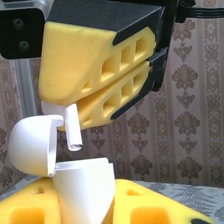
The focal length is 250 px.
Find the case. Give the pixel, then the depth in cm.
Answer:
[83, 203], 7.2 cm

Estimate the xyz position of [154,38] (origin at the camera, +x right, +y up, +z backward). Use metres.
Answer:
(0.022, 0.038, -0.130)

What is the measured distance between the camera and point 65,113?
0.103 meters

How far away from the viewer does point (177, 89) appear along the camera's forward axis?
72.7 cm

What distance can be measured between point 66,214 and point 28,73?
0.851 metres

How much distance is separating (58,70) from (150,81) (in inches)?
2.68

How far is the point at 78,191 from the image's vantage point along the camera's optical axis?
0.072m

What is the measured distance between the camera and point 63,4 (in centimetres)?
12.4

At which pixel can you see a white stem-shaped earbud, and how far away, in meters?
(72,130), 0.100 meters

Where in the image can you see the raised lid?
[28,146]

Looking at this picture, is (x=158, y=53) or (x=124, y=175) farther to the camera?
(x=124, y=175)

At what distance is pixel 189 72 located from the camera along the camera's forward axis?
0.708 meters

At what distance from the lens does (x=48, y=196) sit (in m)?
0.073

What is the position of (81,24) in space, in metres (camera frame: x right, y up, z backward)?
(-0.014, 0.040, -0.109)

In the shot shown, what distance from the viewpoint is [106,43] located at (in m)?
0.102

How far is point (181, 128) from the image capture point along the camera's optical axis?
0.749m

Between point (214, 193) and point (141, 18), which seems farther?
point (214, 193)

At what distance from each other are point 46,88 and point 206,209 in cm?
60.1

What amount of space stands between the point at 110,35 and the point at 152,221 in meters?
0.071

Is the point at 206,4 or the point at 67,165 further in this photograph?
the point at 206,4
